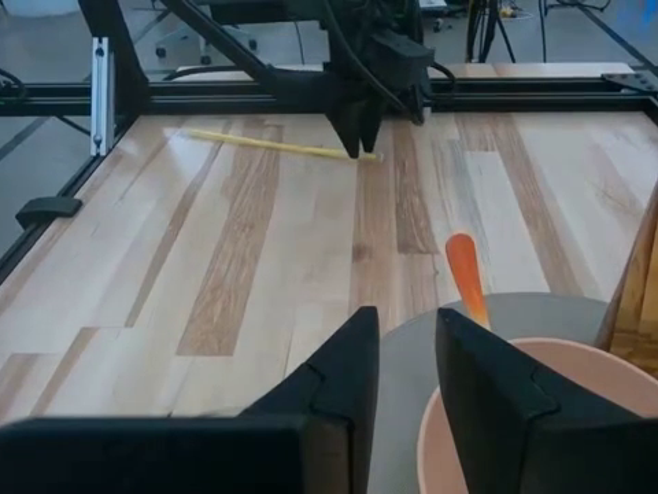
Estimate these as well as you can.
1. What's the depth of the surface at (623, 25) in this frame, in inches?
130.7 inches
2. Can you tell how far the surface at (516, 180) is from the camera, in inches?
19.3 inches
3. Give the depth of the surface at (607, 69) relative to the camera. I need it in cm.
66.3 centimeters
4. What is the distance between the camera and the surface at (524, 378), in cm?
6.7 centimeters
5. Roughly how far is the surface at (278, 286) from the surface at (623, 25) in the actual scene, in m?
4.172 meters
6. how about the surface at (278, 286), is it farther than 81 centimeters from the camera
no
